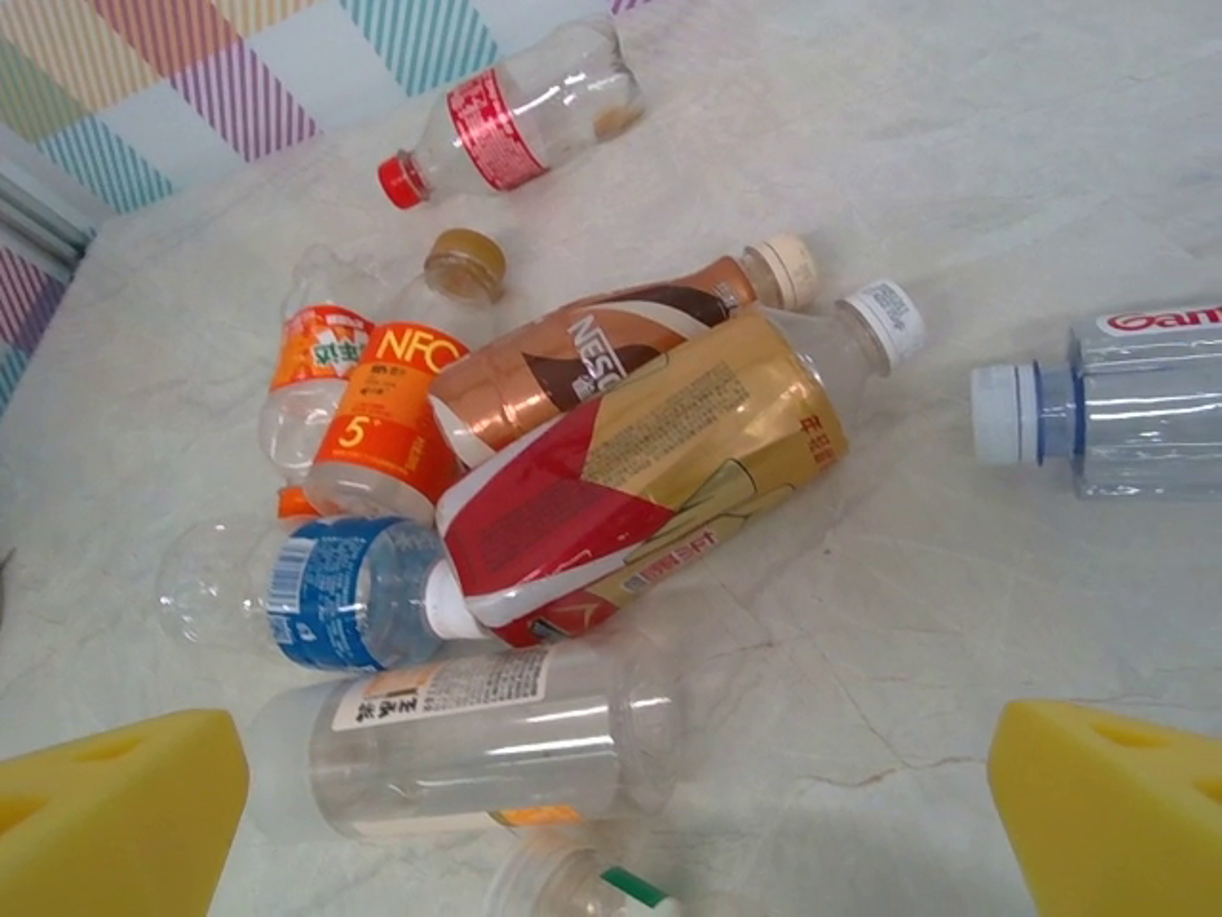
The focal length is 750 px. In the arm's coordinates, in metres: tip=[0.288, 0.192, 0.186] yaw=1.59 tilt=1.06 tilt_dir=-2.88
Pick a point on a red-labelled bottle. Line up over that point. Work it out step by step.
Red-labelled bottle: at (506, 125)
Going straight down, the gripper lands at: (843, 848)
Error right in the image ≈ -0.108 m
Error up in the image ≈ 0.349 m
Image right, in the arm's axes = (cos(yaw), sin(yaw)) = (cos(1.59), sin(1.59)) = (-0.019, 1.000)
Image up, in the arm's axes = (-sin(yaw), cos(yaw)) = (-1.000, -0.019)
Move = error right × image right + error up × image up = -0.108 × (-0.019, 1.000) + 0.349 × (-1.000, -0.019) = (-0.347, -0.115) m
Goal = tip + move = (0.288, 0.192) + (-0.347, -0.115) = (-0.059, 0.077) m
Length of the move = √((-0.347)² + (-0.115)²) = 0.366 m
Already lined up (within 0.02 m)? 0.366 ≥ 0.02, so no
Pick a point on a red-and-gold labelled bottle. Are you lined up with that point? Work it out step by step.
Red-and-gold labelled bottle: at (650, 469)
Going straight down, the gripper lands at: (843, 848)
Error right in the image ≈ -0.033 m
Error up in the image ≈ 0.109 m
Image right, in the arm's axes = (cos(yaw), sin(yaw)) = (cos(1.59), sin(1.59)) = (-0.019, 1.000)
Image up, in the arm's axes = (-sin(yaw), cos(yaw)) = (-1.000, -0.019)
Move = error right × image right + error up × image up = -0.033 × (-0.019, 1.000) + 0.109 × (-1.000, -0.019) = (-0.108, -0.035) m
Goal = tip + move = (0.288, 0.192) + (-0.108, -0.035) = (0.180, 0.157) m
Length of the move = √((-0.108)² + (-0.035)²) = 0.114 m
Lined up (within 0.02 m)? 0.114 ≥ 0.02, so no
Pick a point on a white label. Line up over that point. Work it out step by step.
White label: at (443, 692)
Going straight down, the gripper lands at: (843, 848)
Error right in the image ≈ -0.113 m
Error up in the image ≈ 0.048 m
Image right, in the arm's axes = (cos(yaw), sin(yaw)) = (cos(1.59), sin(1.59)) = (-0.019, 1.000)
Image up, in the arm's axes = (-sin(yaw), cos(yaw)) = (-1.000, -0.019)
Move = error right × image right + error up × image up = -0.113 × (-0.019, 1.000) + 0.048 × (-1.000, -0.019) = (-0.046, -0.114) m
Goal = tip + move = (0.288, 0.192) + (-0.046, -0.114) = (0.242, 0.078) m
Length of the move = √((-0.046)² + (-0.114)²) = 0.123 m
Already lined up (within 0.02 m)? 0.123 ≥ 0.02, so no
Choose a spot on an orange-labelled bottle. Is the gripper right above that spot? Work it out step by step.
Orange-labelled bottle: at (382, 411)
Going straight down, the gripper lands at: (843, 848)
Error right in the image ≈ -0.154 m
Error up in the image ≈ 0.170 m
Image right, in the arm's axes = (cos(yaw), sin(yaw)) = (cos(1.59), sin(1.59)) = (-0.019, 1.000)
Image up, in the arm's axes = (-sin(yaw), cos(yaw)) = (-1.000, -0.019)
Move = error right × image right + error up × image up = -0.154 × (-0.019, 1.000) + 0.170 × (-1.000, -0.019) = (-0.167, -0.157) m
Goal = tip + move = (0.288, 0.192) + (-0.167, -0.157) = (0.121, 0.035) m
Length of the move = √((-0.167)² + (-0.157)²) = 0.229 m
Lined up (within 0.02 m)? 0.229 ≥ 0.02, so no
